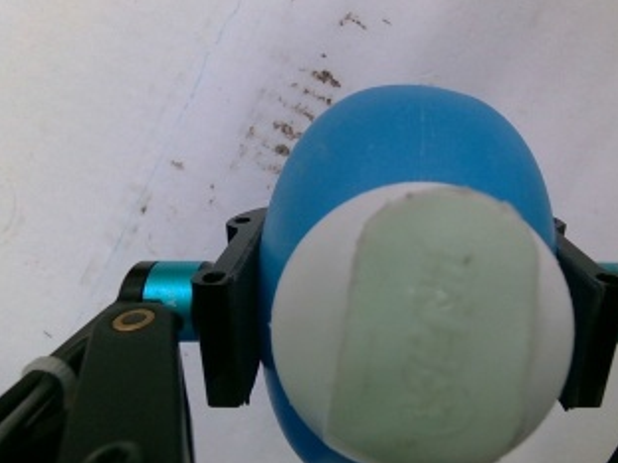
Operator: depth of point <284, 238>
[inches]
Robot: 3.3 in
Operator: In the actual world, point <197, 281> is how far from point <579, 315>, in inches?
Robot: 2.9 in
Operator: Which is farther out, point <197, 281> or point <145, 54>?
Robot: Point <145, 54>
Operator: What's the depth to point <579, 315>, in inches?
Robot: 3.1 in
